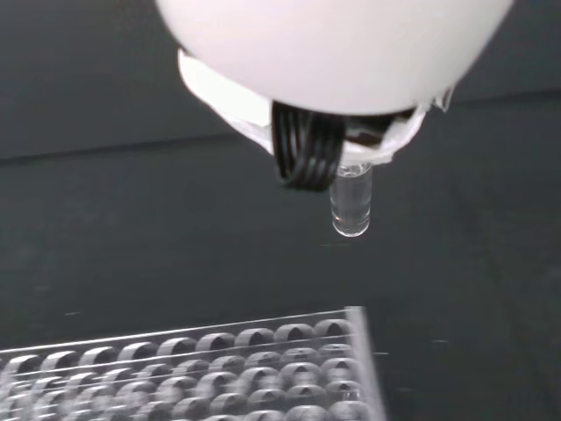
depth of the spot at pixel column 166, row 189
(in centimeters) Just the number. Answer: 50
i need the depth for the spot at pixel column 24, row 334
(in centimeters) Just the number. Answer: 42
How far does the camera sit from the spot at pixel column 398, row 260? (in centimeters) Just the number. Answer: 43
How far is the spot at pixel column 202, row 212 from where the picture was taken? (in centimeters) Just the number. Answer: 48
